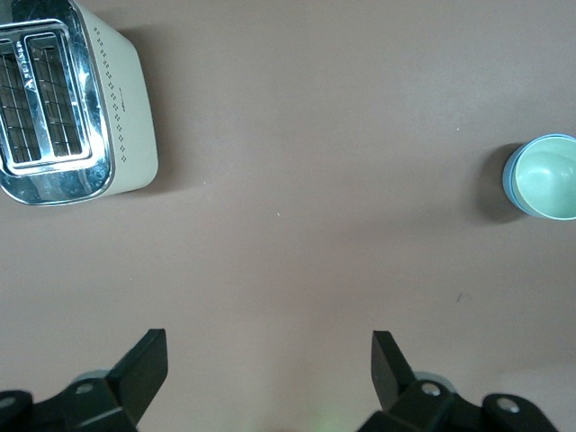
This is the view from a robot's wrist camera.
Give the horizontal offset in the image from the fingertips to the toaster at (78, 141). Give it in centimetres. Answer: Should be 26.6 cm to the left.
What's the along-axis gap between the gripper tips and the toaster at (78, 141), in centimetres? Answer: Something like 29.9 cm.
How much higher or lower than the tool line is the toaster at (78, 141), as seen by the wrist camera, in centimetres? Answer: Offset is 13.8 cm up.
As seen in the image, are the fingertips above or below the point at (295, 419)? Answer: The fingertips appear above the point at (295, 419) in the image.
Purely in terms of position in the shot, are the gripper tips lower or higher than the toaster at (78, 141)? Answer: The gripper tips are lower in the shot.
